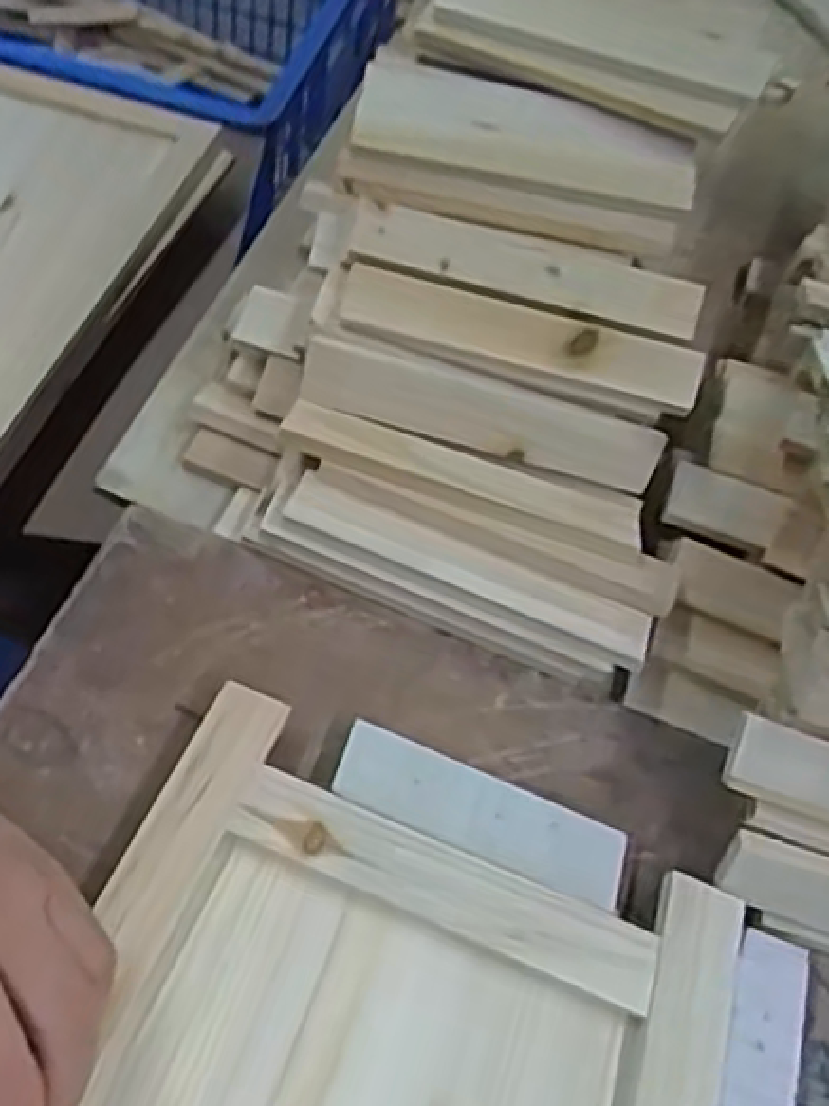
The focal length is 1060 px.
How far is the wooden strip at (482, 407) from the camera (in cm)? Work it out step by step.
Edge pixels: (304, 362), (655, 467)
Real span ≈ 16.0 cm
Span in the image = √((655 - 304)² + (467 - 362)²) = 366 px
Depth = focal length · real span / span in the image = 1060 · 16.0 / 366 = 46.3 cm
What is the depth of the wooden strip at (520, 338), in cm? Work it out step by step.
Edge pixels: (339, 297), (696, 391)
Real span ≈ 16.1 cm
Span in the image = √((696 - 339)² + (391 - 297)²) = 369 px
Depth = focal length · real span / span in the image = 1060 · 16.1 / 369 = 46.2 cm
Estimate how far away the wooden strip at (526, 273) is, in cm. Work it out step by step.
Edge pixels: (353, 224), (699, 316)
Real span ≈ 15.9 cm
Span in the image = √((699 - 353)² + (316 - 224)²) = 358 px
Depth = focal length · real span / span in the image = 1060 · 15.9 / 358 = 47.1 cm
